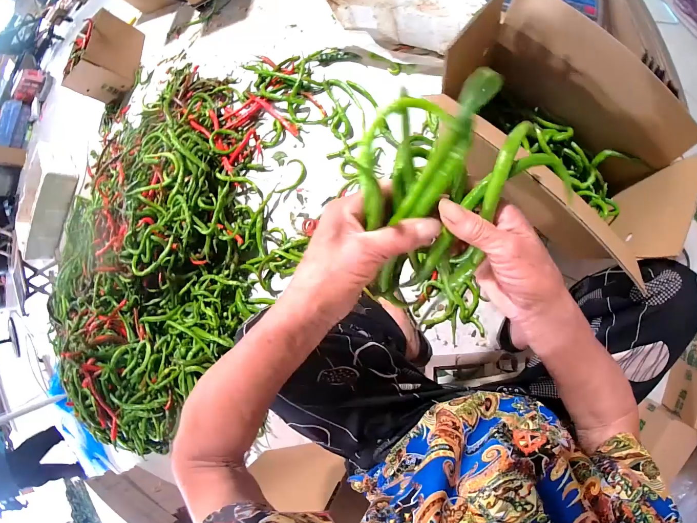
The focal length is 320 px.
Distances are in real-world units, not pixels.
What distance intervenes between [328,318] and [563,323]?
0.19 m

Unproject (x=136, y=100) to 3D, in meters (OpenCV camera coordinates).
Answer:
(-0.843, -0.645, 0.912)

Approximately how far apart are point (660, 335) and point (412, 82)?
0.73 m

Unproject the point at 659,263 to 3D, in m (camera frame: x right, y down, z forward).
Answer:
(0.407, -0.005, 0.260)

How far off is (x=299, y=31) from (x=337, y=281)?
868 millimetres

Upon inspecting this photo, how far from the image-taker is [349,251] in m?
0.23

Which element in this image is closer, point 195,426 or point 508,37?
point 195,426

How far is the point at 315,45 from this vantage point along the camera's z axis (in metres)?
0.72

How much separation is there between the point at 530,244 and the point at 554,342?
0.10 meters

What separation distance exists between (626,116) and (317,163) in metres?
0.66

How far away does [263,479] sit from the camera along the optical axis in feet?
1.92

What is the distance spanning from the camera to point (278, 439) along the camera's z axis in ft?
2.64

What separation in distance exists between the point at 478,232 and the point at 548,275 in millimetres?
65

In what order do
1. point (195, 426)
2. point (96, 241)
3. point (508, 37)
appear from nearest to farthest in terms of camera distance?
point (195, 426), point (508, 37), point (96, 241)

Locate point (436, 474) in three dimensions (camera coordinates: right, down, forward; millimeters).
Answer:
(79, 195, 231)

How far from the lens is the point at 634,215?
34.5cm

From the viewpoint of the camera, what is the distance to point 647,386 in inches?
9.60

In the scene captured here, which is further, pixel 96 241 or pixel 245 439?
pixel 96 241

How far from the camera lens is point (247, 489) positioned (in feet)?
0.74

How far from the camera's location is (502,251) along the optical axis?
0.21m

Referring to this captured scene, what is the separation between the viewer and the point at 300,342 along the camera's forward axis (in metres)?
0.24

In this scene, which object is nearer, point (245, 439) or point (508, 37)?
point (245, 439)

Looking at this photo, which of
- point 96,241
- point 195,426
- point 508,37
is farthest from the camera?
point 96,241
